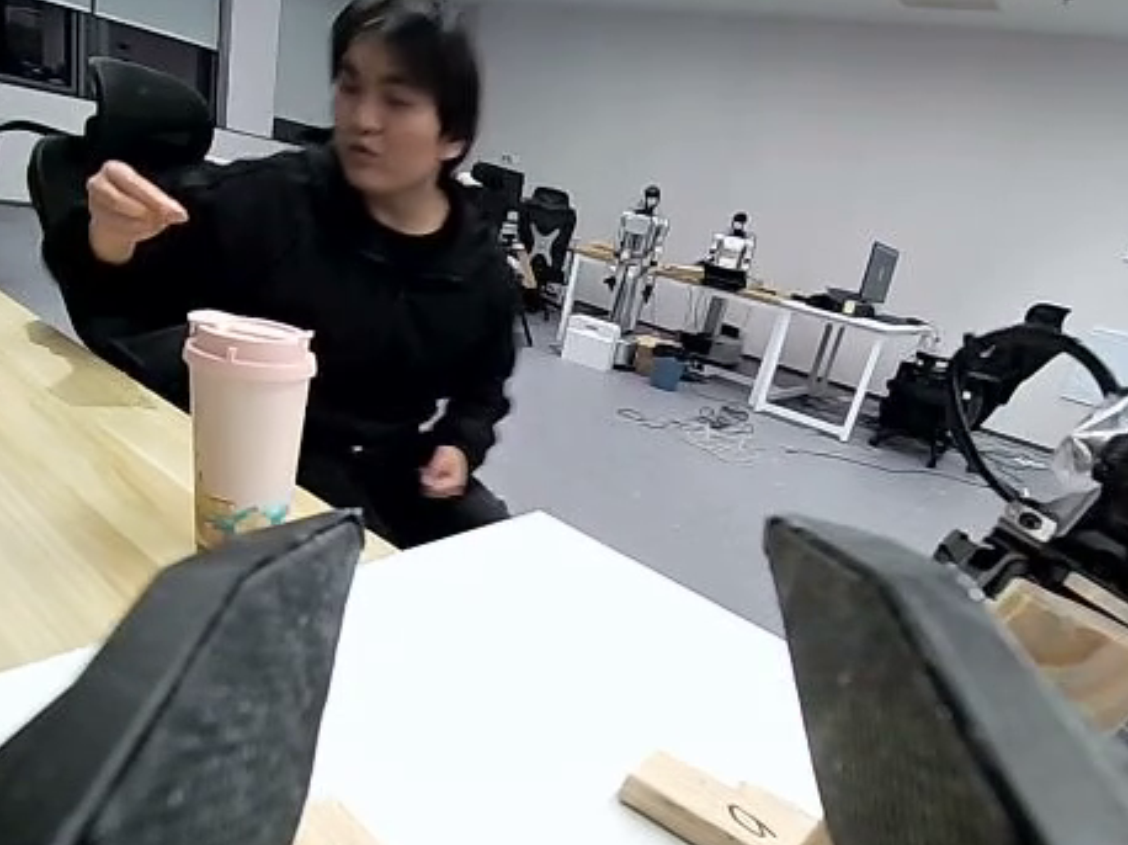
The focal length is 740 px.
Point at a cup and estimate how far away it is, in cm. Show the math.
Position in the image: (252, 368)
Opposite edges: (193, 429), (301, 429)
Size in the image = 301 - 193 = 108 px
Physical size ~ 6.2 cm
Depth = focal length * physical size / size in the image = 740 * 6.2 / 108 = 42.5 cm
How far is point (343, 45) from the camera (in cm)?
82.2
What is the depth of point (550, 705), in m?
0.443
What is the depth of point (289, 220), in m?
0.874
